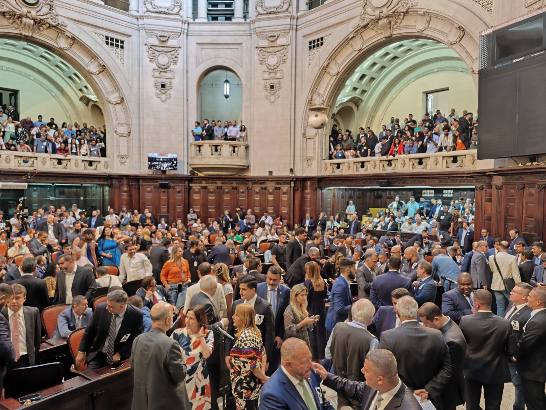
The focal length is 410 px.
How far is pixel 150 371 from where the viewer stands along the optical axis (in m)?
3.52

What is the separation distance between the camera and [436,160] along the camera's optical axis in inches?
589

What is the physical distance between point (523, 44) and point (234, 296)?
37.2 ft

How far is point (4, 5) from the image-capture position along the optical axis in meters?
15.8

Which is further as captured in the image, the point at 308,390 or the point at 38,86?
the point at 38,86

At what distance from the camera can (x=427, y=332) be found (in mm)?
3560

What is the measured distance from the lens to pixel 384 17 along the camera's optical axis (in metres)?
16.2

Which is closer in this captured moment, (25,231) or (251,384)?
(251,384)

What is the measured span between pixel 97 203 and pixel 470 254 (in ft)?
53.9

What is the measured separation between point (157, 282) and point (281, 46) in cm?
1439

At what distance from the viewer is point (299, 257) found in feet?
25.5

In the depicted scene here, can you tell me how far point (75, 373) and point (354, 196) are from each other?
1485cm

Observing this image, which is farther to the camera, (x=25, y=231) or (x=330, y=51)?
(x=330, y=51)

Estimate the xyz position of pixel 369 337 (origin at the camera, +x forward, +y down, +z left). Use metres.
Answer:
(3.74, 1.22, -0.89)

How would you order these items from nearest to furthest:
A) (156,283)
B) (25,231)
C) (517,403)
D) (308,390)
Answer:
(308,390)
(517,403)
(156,283)
(25,231)

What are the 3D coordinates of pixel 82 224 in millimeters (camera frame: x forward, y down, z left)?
(12883, 622, 6062)

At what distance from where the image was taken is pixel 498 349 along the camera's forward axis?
13.2 ft

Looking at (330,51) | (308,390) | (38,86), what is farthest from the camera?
(38,86)

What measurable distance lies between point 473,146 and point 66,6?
17341mm

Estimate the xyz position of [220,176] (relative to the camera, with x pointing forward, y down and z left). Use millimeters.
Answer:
(20112, -1416, 2582)

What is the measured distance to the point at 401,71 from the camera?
21.5 meters

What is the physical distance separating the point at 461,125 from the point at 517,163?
3109 mm

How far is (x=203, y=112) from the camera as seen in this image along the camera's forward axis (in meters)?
23.1
